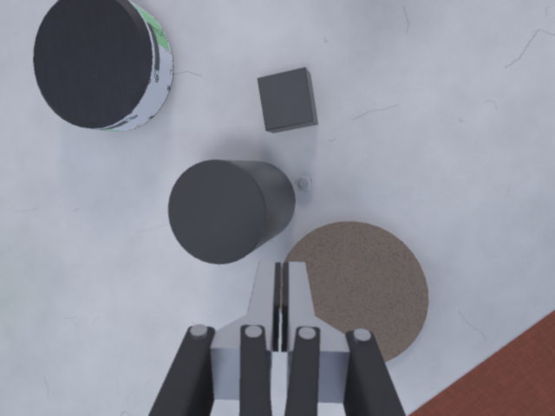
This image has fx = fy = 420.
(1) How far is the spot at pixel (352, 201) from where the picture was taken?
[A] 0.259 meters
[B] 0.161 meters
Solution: A
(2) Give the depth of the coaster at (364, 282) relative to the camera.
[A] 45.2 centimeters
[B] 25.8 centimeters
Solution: B
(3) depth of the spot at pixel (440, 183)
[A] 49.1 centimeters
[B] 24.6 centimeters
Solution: B
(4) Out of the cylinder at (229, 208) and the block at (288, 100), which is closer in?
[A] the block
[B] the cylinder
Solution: B
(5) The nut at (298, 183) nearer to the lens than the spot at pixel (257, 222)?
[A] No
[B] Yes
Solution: A
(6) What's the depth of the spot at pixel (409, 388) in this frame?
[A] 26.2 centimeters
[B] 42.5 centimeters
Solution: A
